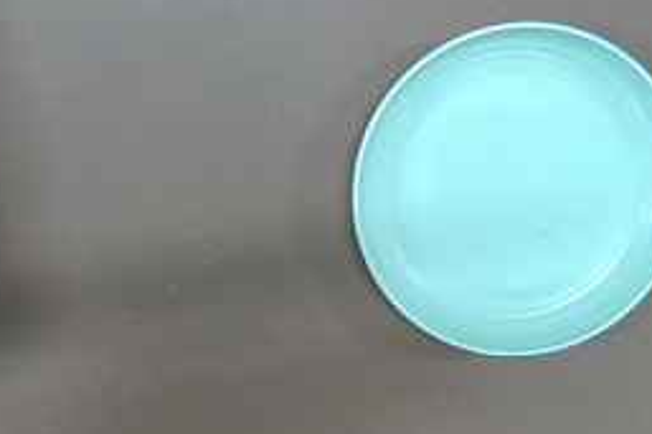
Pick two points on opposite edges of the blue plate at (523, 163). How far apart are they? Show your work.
Actual size ≈ 19.8 cm
Opposite edges: (521, 24), (521, 354)
Size in the image = 354 - 24 = 330 px
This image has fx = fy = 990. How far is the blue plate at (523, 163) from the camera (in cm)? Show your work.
Depth = focal length × actual size / size in the image = 990 × 19.8 / 330 = 59.4 cm
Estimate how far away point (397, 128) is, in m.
0.583
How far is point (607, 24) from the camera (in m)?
0.586
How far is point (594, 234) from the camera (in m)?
0.599
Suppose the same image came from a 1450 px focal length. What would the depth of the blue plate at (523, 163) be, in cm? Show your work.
Depth = focal length × actual size / size in the image = 1450 × 19.8 / 330 = 87.0 cm
